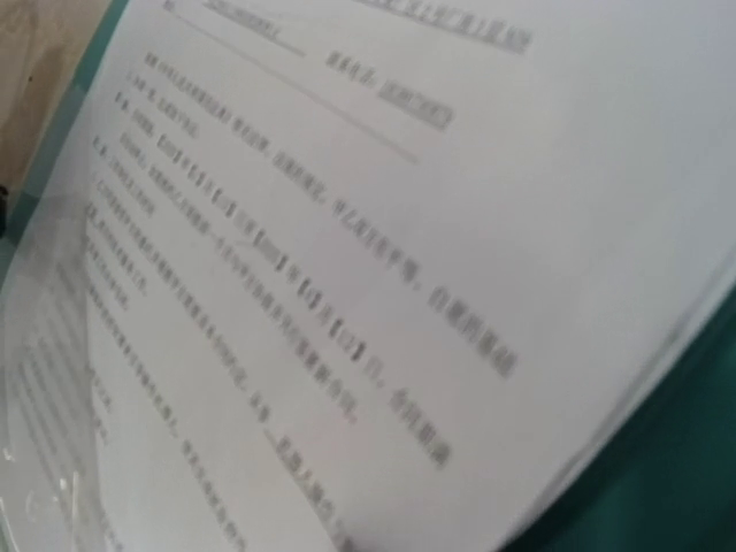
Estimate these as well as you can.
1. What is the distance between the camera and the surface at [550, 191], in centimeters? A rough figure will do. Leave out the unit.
10
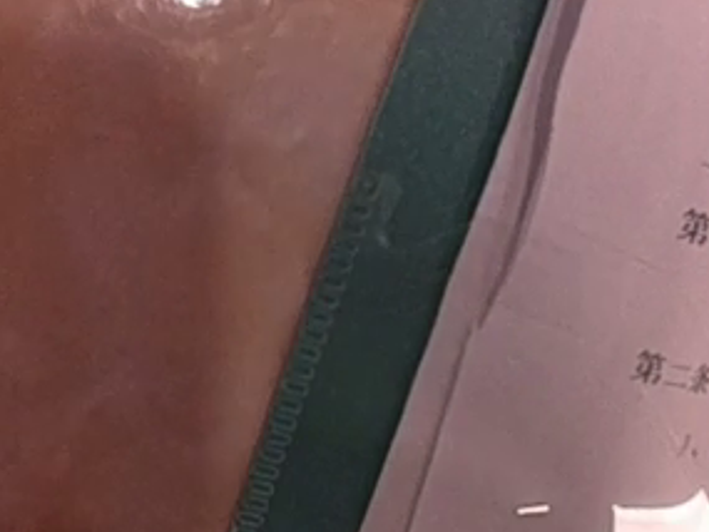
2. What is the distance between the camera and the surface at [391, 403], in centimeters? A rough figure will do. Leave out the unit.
10
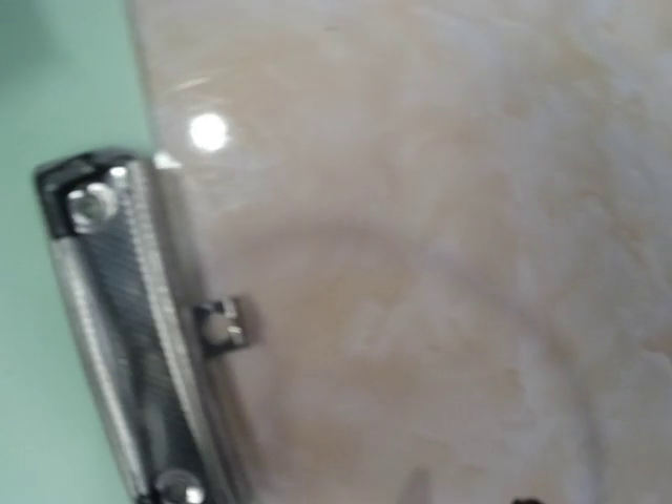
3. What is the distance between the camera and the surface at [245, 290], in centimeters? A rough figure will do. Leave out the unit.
13
